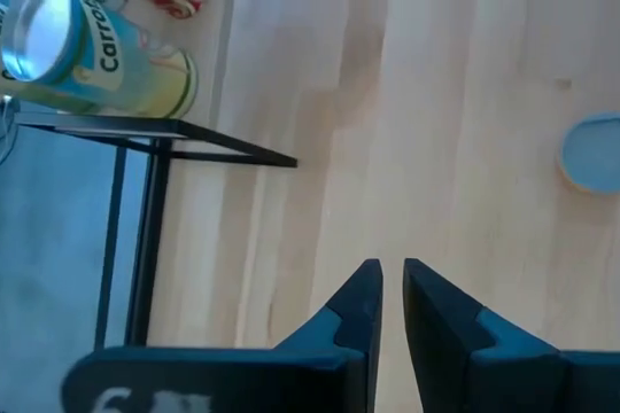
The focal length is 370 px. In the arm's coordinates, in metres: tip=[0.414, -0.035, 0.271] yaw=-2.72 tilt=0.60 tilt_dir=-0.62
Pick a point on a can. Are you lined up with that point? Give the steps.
Can: at (77, 49)
Spot straight below the gripper: (456, 271)
Gap right in the image ≈ -0.201 m
Gap up in the image ≈ 0.135 m
Image right, in the arm's axes = (cos(yaw), sin(yaw)) = (cos(-2.72), sin(-2.72)) = (-0.912, -0.409)
Image up, in the arm's axes = (-sin(yaw), cos(yaw)) = (0.409, -0.912)
Move = gap right × image right + gap up × image up = -0.201 × (-0.912, -0.409) + 0.135 × (0.409, -0.912) = (0.239, -0.041) m
Goal = tip + move = (0.414, -0.035) + (0.239, -0.041) = (0.653, -0.076) m
Length of the move = √(0.239² + (-0.041)²) = 0.242 m
Lined up (within 0.02 m)? 0.242 ≥ 0.02, so no
